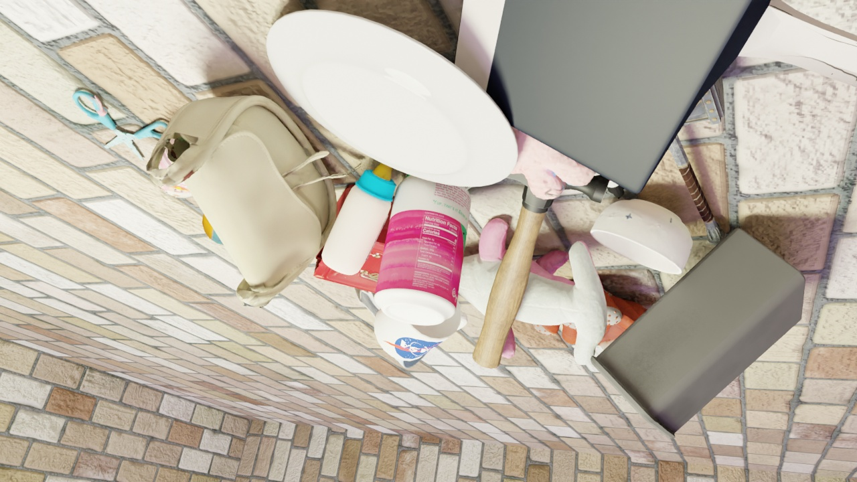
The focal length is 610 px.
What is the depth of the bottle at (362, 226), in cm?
69.1
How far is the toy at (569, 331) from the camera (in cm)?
92.9
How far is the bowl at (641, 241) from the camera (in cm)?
67.4
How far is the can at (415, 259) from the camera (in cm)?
68.2
